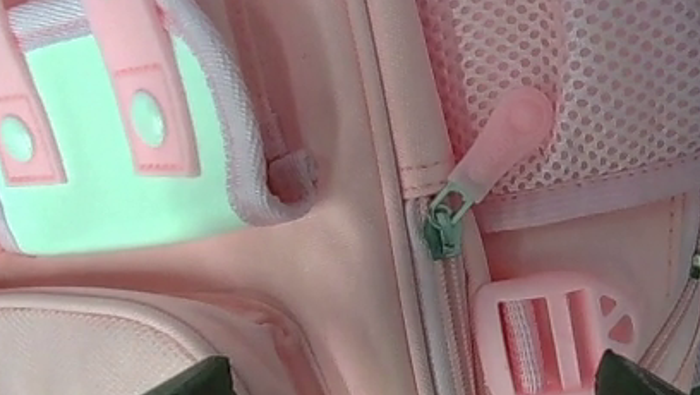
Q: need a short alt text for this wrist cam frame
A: Close-up of a pink backpack with a zipper, a mesh pocket and a mint green panel.
Q: Identify whether the pink buckle @ [544, 340] is left or right of the gripper in the image.
A: Right
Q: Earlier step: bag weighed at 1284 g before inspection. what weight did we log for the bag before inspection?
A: The bag was logged at 1284 g.
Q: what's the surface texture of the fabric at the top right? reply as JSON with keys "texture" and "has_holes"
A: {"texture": "mesh", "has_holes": true}
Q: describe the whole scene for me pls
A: The camera is looking closely at a pale pink bag that fills the frame. A mint green panel with pink straps is at the upper left, a zipper with a pink pull runs down the middle right, and there is mesh at the upper right with a plastic buckle below it. Dark gripper tips show at the bottom edge.
